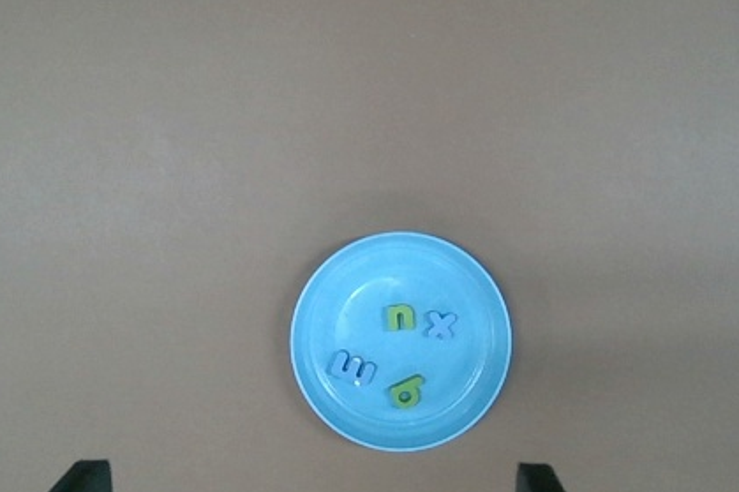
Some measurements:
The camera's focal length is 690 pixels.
The real-world width of the blue plate is close to 20 cm.
